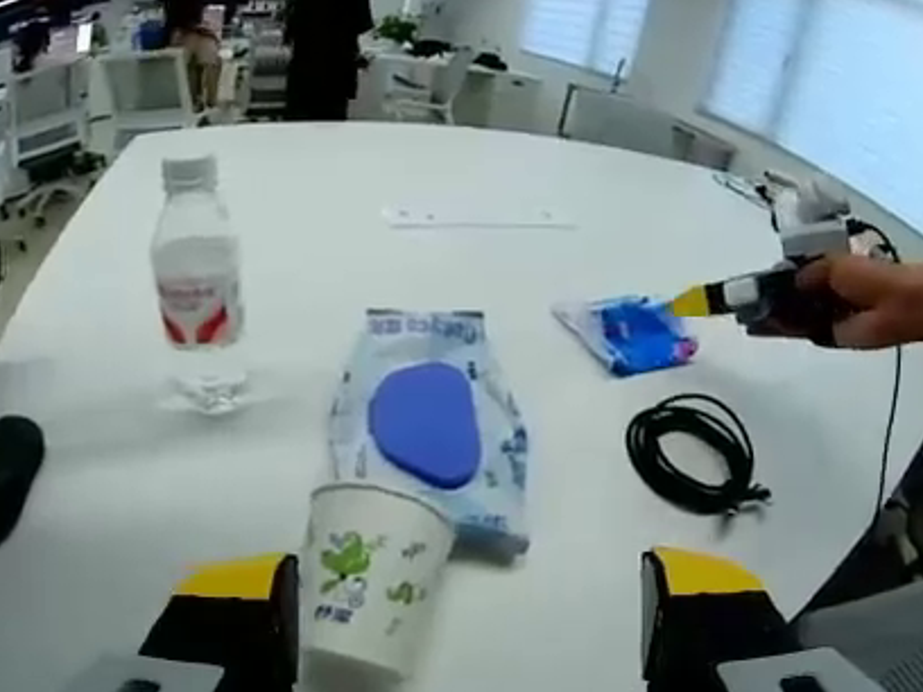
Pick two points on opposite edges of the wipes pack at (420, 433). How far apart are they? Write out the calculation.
Actual size ≈ 13.3 cm
Edges: (329, 433), (525, 433)
Size in pixels = 525 − 329 = 196 px
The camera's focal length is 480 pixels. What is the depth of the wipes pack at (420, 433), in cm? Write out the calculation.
Depth = focal length × actual size / size in pixels = 480 × 13.3 / 196 = 32.6 cm
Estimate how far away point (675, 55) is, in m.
2.54
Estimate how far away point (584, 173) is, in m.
0.98
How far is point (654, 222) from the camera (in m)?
0.80
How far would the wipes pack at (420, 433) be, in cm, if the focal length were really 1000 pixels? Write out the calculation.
Depth = focal length × actual size / size in pixels = 1000 × 13.3 / 196 = 67.9 cm
